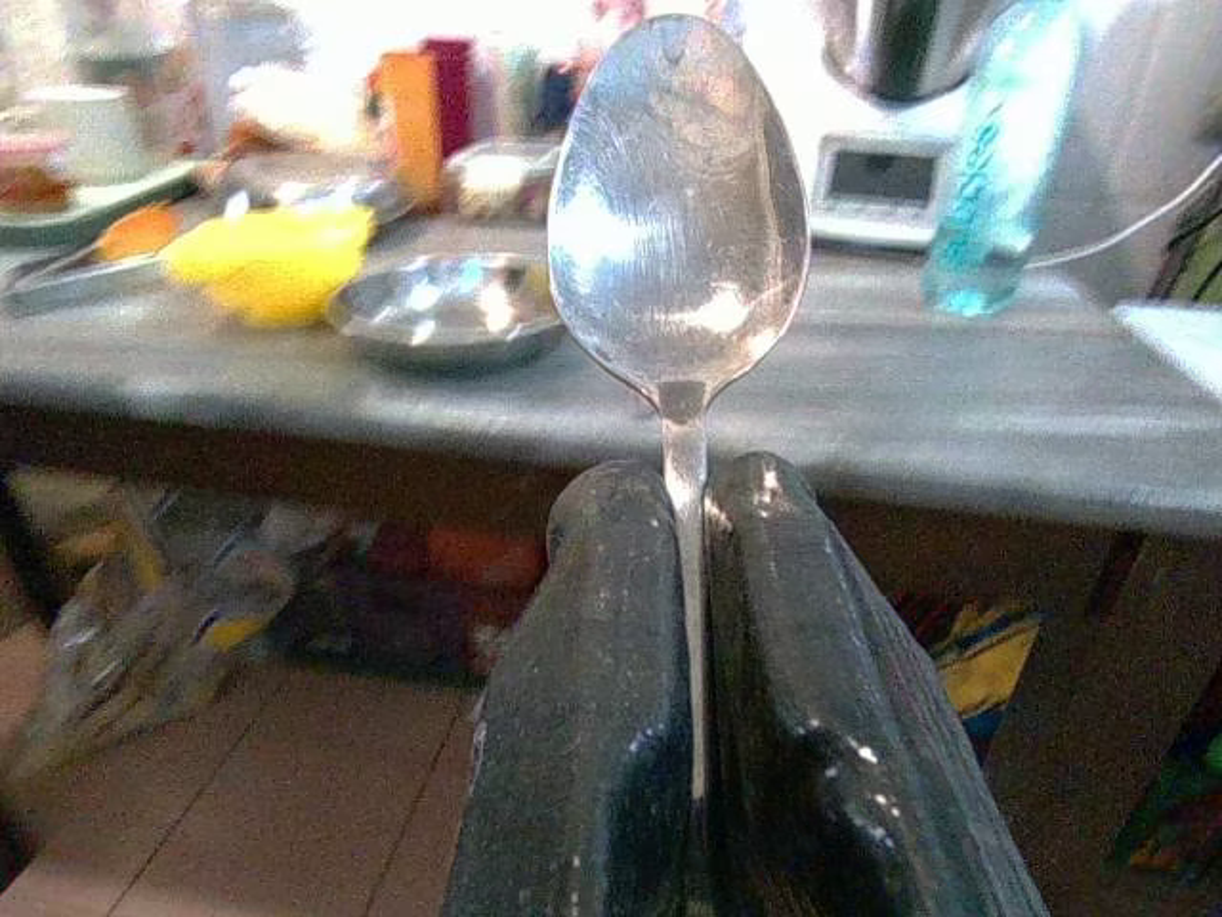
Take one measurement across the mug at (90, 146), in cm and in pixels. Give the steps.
Physical size ≈ 10.2 cm
Opposite edges: (74, 84), (101, 183)
Size in pixels = √((101 - 74)² + (183 - 84)²) = 103 px
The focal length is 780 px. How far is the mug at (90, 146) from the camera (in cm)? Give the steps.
Depth = focal length × physical size / size in pixels = 780 × 10.2 / 103 = 77.2 cm
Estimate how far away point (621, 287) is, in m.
0.119
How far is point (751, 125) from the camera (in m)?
0.121
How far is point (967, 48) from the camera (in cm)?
70.5
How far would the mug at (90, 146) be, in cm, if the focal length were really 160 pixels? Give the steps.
Depth = focal length × physical size / size in pixels = 160 × 10.2 / 103 = 15.8 cm
